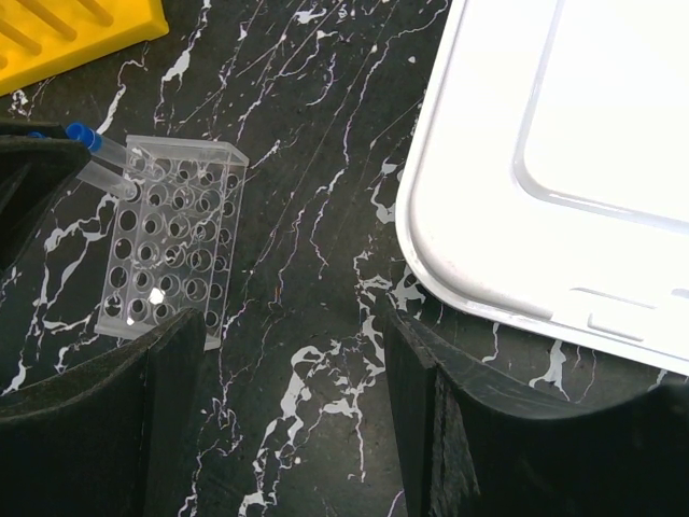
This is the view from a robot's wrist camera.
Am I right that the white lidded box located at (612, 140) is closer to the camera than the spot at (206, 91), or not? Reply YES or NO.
YES.
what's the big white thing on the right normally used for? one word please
storage
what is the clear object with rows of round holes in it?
it's a clear plastic rack for holding tubes.
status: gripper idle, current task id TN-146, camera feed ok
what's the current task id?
it's TN-146
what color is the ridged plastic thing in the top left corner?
bright yellow
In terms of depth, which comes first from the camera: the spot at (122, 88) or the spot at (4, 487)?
spot at (4, 487)
